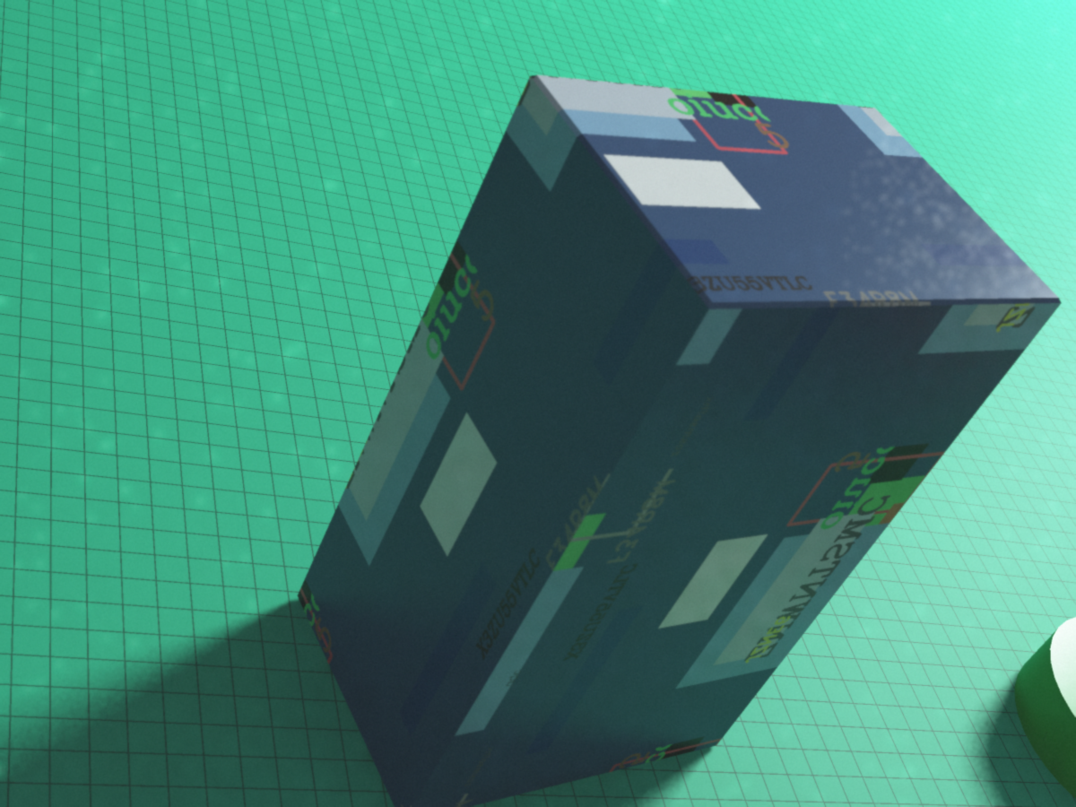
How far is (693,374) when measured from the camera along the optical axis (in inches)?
10.10

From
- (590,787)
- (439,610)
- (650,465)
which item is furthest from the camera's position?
(590,787)

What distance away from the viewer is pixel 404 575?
329 millimetres

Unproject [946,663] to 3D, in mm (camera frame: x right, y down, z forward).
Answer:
(125, 79, 455)

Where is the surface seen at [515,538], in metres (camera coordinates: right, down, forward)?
(-0.004, 0.027, 0.293)

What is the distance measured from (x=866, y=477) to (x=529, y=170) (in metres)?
0.10

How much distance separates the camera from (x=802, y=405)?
282 mm

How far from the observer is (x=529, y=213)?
28.4 cm

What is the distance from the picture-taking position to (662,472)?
0.905 feet

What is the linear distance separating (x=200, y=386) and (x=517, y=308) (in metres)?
0.16

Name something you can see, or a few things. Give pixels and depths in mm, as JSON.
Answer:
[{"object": "box", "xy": [649, 429], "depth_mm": 263}]

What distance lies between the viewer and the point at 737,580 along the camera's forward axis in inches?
12.76

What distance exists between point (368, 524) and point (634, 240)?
0.373 ft

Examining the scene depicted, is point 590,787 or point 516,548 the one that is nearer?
point 516,548

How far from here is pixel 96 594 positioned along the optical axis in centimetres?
34.9

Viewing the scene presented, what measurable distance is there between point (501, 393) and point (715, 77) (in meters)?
0.46

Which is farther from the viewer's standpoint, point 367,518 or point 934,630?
point 934,630

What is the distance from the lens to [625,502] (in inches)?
10.92
